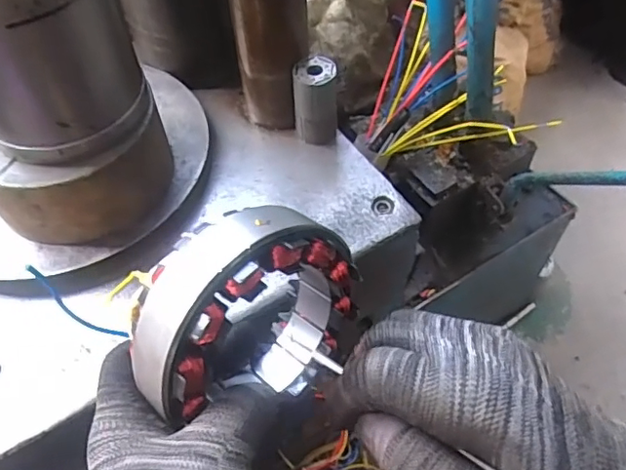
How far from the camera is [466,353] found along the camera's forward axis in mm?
234

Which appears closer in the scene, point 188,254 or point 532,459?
point 532,459

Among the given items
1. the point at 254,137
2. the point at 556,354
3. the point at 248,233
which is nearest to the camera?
the point at 248,233

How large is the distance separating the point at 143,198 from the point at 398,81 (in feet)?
1.091

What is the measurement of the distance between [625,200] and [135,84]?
0.930m

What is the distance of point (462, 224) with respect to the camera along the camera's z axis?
0.647 metres

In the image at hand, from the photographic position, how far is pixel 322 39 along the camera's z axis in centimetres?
68.3

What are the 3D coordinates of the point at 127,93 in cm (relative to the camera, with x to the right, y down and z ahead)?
(-13.6, -10.4, 40.5)

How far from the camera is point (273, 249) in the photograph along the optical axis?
24.3cm

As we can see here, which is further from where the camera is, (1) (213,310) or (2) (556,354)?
(2) (556,354)

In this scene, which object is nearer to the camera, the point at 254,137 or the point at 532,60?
the point at 254,137

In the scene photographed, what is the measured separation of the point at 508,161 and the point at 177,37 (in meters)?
0.382

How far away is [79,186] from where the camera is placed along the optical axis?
394 mm

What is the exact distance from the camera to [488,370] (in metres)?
0.223

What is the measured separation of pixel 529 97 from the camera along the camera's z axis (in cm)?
121.2

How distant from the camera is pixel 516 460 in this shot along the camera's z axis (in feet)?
0.683

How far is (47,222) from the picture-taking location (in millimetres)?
409

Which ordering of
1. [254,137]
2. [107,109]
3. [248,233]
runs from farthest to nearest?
[254,137] > [107,109] > [248,233]

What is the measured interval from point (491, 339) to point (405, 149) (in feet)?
1.351

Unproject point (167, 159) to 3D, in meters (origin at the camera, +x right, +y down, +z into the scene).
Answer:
(-0.125, -0.065, 0.473)

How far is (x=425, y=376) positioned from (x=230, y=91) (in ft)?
1.386

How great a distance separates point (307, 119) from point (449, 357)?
31.6 cm

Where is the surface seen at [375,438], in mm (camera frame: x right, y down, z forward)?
(27, 88, 238)
